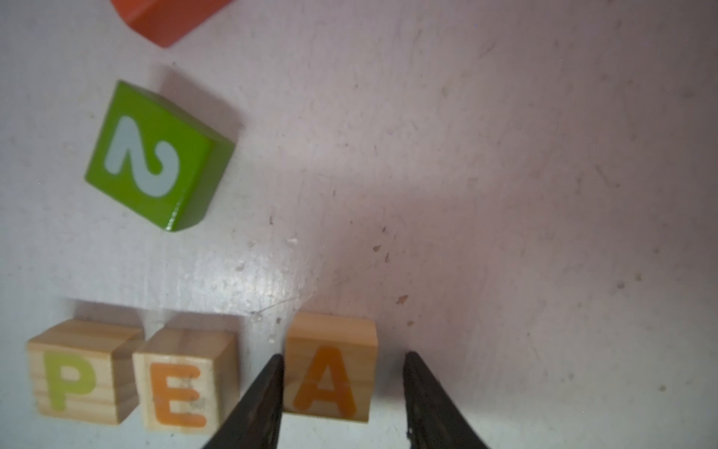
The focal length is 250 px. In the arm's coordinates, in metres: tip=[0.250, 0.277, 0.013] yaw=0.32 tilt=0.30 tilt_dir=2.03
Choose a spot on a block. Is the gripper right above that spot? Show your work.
Block: pixel (330, 382)
Where the gripper would land: (350, 367)
Offset right in the picture ≈ -0.006 m
Offset up in the picture ≈ 0.005 m (measured in the arm's xy plane; from this camera angle, the point appears below the landing spot)
Picture right, in the arm's axes = (cos(yaw), sin(yaw)) = (cos(0.32), sin(0.32)) = (0.949, 0.315)
Picture up, in the arm's axes = (-sin(yaw), cos(yaw)) = (-0.315, 0.949)
Move = offset right × picture right + offset up × picture up = -0.006 × (0.949, 0.315) + 0.005 × (-0.315, 0.949) = (-0.007, 0.003) m
Target = tip + move = (0.250, 0.277) + (-0.007, 0.003) = (0.243, 0.280) m
Length of the move = √((-0.007)² + 0.003²) = 0.008 m
Lined up (within 0.02 m)? 0.008 < 0.02, so yes
